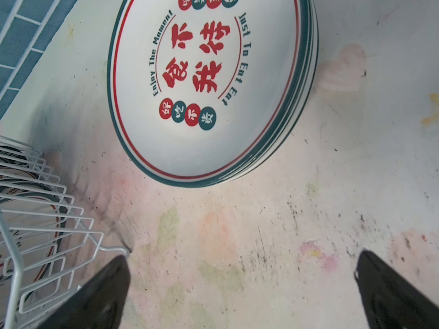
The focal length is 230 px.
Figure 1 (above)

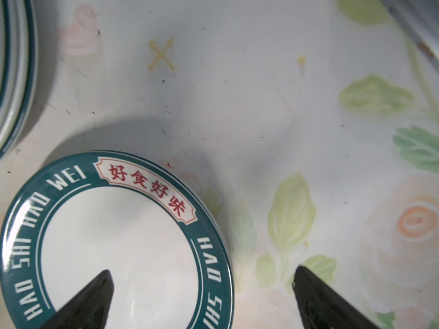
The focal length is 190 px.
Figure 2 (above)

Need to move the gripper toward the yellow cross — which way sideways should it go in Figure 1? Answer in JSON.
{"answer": "right"}

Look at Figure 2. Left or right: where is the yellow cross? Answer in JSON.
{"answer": "left"}

